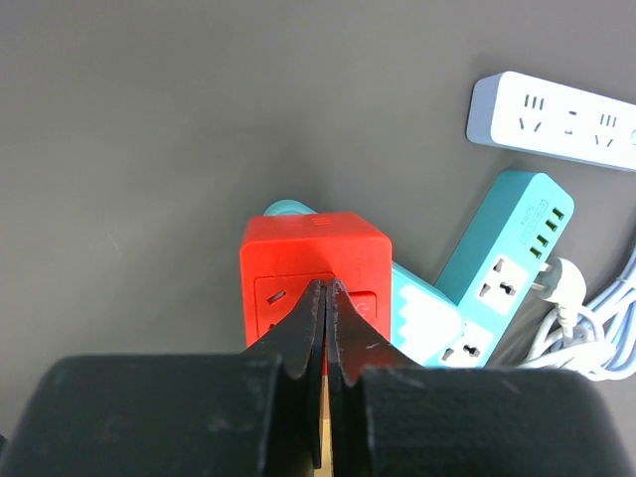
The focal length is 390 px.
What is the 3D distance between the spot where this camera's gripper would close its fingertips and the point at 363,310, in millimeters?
17

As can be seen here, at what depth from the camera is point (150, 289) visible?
216 mm

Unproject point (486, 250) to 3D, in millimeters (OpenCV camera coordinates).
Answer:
(106, 8, 251)

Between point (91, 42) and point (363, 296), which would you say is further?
point (91, 42)

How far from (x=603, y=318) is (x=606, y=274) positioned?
0.137ft

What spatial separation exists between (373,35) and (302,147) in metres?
0.078

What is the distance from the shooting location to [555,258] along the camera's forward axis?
28.5cm

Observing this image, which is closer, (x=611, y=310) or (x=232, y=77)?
(x=232, y=77)

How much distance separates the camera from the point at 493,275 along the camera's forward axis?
25.2 cm

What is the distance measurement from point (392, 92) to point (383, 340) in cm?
19.0

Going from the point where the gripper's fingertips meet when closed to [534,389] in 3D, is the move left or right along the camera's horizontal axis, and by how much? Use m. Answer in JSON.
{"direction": "right", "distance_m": 0.016}

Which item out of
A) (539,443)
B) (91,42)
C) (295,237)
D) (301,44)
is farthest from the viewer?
(301,44)

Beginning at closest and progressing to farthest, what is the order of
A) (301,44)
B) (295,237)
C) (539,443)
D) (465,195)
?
(539,443) → (295,237) → (301,44) → (465,195)

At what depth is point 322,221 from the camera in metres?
0.173

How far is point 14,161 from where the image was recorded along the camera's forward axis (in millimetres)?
184

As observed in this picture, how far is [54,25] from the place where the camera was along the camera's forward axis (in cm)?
17.8

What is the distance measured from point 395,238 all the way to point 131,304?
0.542 feet

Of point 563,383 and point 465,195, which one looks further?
point 465,195

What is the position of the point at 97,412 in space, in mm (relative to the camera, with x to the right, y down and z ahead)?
(-18, 14, 31)

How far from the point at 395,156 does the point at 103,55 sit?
6.63 inches

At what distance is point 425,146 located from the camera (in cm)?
25.3

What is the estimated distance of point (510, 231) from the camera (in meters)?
0.250

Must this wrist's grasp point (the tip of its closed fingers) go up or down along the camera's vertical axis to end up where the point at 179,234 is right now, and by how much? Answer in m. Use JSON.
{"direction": "up", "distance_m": 0.022}

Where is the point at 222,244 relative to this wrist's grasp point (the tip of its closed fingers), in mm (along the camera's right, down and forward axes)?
(-59, -16, 75)

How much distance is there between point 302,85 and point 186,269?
0.124 m

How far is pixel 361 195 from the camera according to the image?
246 mm

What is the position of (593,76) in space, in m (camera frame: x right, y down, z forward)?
(0.202, -0.122, 0.286)
